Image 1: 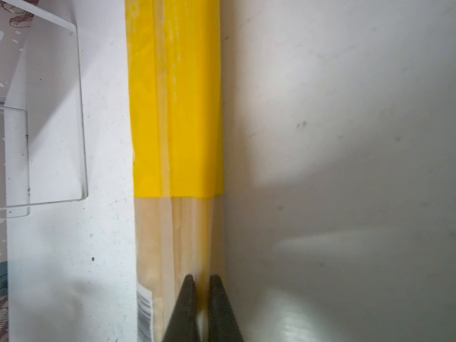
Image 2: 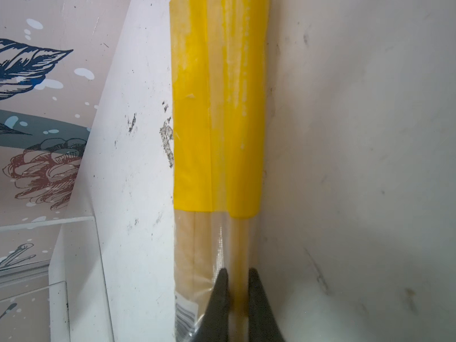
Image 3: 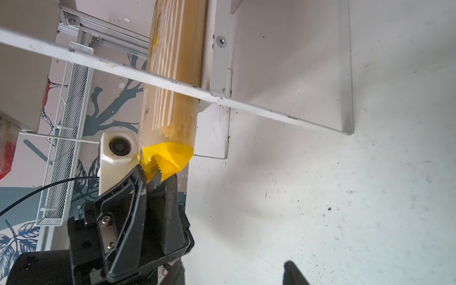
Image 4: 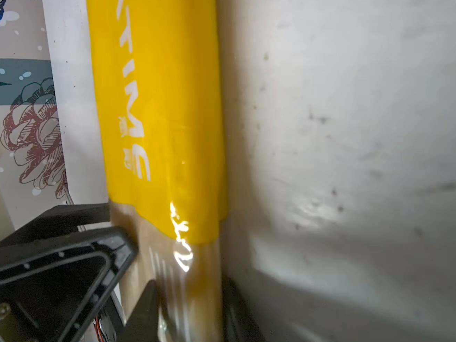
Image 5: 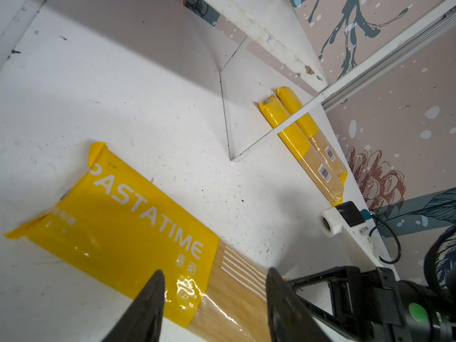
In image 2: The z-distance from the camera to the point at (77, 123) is 412 mm.
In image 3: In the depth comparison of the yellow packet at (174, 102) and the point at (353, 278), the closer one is the yellow packet at (174, 102).
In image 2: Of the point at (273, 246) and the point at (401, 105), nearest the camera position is the point at (401, 105).
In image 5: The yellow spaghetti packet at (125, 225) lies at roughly 161 mm from the camera.
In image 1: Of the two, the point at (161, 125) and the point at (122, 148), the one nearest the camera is the point at (161, 125).
